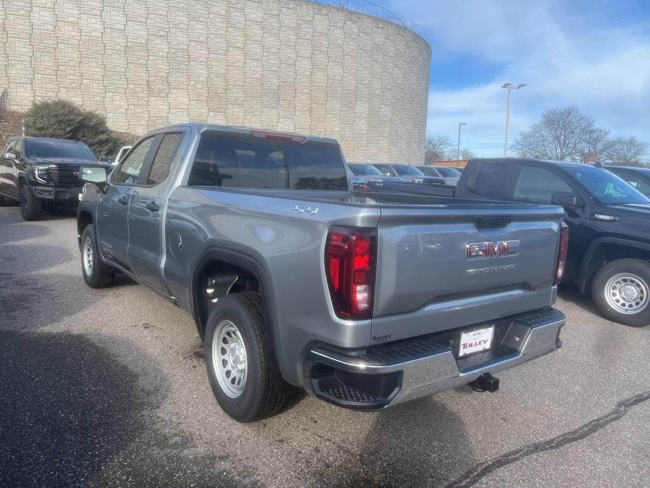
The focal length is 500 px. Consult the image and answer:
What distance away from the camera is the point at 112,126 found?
1122 inches

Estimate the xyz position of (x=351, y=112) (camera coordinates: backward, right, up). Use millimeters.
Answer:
(-36781, 1927, 9590)

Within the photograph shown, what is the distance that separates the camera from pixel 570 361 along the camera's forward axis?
15.2 feet

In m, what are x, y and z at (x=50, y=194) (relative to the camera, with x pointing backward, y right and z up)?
(-11.05, -6.04, 1.08)

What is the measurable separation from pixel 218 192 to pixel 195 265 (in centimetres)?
54

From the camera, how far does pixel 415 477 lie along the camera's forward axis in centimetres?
282

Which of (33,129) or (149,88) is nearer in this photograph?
(33,129)

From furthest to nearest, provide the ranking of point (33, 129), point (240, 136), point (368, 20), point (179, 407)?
point (368, 20), point (33, 129), point (240, 136), point (179, 407)

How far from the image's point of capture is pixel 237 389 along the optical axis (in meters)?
3.29

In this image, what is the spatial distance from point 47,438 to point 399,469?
208 centimetres

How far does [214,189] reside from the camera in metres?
3.76

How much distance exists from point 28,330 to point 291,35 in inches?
1254

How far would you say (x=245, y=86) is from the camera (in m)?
32.3

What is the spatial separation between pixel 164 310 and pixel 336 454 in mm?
3109

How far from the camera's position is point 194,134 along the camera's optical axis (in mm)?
4172

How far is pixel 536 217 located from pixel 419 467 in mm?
1742

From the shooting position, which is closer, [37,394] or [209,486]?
[209,486]

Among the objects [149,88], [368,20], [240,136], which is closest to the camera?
[240,136]

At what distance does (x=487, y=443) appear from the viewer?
3.20m

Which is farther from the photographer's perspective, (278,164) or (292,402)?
(278,164)

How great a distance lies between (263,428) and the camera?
323cm

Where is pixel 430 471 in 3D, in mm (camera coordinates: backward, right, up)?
(-2871, 600, -1300)

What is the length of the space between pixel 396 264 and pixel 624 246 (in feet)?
15.1
